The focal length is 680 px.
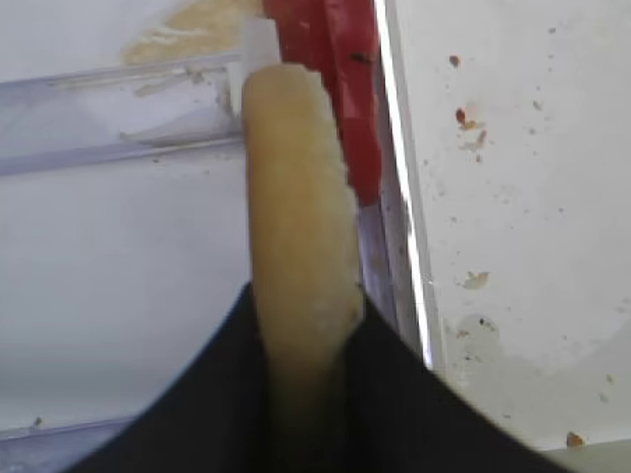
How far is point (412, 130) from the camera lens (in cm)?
25.6

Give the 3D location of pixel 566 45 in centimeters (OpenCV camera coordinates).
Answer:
(9.3, -7.1, 25.3)

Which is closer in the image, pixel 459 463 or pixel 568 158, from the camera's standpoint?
pixel 459 463

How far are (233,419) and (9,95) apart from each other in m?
0.217

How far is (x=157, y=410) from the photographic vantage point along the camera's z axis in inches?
3.12

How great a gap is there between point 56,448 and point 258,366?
217 mm

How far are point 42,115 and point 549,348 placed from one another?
213 mm

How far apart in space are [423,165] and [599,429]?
0.124m

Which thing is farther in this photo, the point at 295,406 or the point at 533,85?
the point at 533,85

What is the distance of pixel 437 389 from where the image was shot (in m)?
0.084

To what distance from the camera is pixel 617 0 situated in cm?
25.1

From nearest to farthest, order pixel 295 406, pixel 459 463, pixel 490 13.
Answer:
pixel 459 463 → pixel 295 406 → pixel 490 13

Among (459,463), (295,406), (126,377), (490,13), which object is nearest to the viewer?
(459,463)

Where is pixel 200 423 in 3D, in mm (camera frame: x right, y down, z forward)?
(-12, 20, 76)

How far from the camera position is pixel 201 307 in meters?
0.268

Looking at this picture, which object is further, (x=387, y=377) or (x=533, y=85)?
(x=533, y=85)

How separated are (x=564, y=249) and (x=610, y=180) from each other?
3.1cm

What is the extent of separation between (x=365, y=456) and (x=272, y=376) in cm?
2.2

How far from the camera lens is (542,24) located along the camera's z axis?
252 mm

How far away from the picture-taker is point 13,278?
26.4 cm

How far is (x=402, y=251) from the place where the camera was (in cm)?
25.9

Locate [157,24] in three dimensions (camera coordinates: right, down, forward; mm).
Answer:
(-59, -79, 249)

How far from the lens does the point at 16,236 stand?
26.2 centimetres
